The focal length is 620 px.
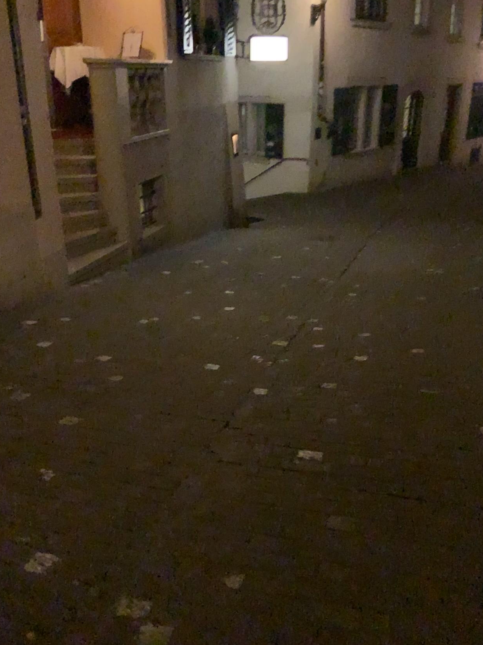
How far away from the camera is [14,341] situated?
4435 millimetres

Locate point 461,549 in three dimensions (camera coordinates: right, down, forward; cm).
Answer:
(80, 83, 227)

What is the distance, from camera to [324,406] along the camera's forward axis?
3.61 meters

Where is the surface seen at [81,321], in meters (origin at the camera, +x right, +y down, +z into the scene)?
(-1.27, -0.01, 4.98)

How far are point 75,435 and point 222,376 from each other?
117 cm

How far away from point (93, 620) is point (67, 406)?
65.8 inches

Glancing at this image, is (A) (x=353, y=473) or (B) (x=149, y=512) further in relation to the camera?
(A) (x=353, y=473)

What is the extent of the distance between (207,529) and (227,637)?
59 centimetres

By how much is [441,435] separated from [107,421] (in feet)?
5.72

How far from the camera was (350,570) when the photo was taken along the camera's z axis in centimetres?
215

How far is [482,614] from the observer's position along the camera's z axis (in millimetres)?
1940

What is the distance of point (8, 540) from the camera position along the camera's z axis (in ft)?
7.50

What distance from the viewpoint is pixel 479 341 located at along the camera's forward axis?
4.72 meters

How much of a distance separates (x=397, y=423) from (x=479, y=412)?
52cm

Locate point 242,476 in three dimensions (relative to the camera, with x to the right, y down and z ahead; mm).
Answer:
(5, 692, 2816)

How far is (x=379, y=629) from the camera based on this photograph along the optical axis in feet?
6.14

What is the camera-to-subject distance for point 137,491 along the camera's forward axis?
8.73 ft

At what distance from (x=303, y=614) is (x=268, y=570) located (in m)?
0.25

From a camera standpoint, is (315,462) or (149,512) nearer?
(149,512)

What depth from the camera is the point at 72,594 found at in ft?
6.68
